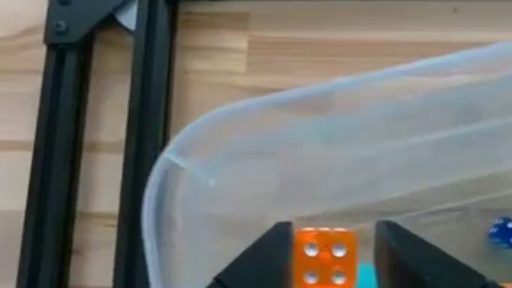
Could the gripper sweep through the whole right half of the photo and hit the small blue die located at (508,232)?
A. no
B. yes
B.
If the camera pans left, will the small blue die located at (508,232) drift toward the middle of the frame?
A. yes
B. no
B.
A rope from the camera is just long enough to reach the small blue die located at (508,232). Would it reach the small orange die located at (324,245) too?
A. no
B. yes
B.
